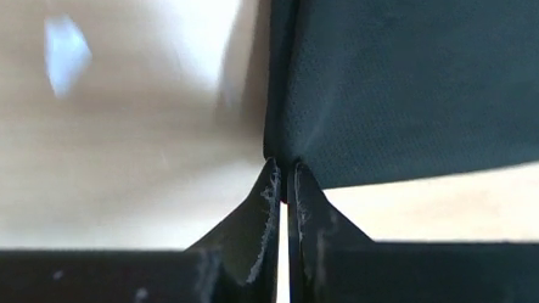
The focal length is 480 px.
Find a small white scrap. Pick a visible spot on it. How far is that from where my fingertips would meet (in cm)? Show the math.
Where the fingertips would meet: pixel (287, 170), depth ≈ 14.9 cm
Small white scrap: pixel (68, 54), depth ≈ 11.5 cm
Forward = object depth - fingertip depth = 11.5 - 14.9 = -3.4 cm
Right of the fingertips ≈ -5.2 cm
Down from the fingertips ≈ -3.2 cm
Distance = sqrt(forward^2 + right^2 + down^2) = sqrt((-3.4)^2 + (-5.2)^2 + (-3.2)^2) = 7.0 cm
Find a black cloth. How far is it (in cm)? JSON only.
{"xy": [479, 12], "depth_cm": 18.3}
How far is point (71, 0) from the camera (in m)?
0.111
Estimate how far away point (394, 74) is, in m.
0.170
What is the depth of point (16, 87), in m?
0.112
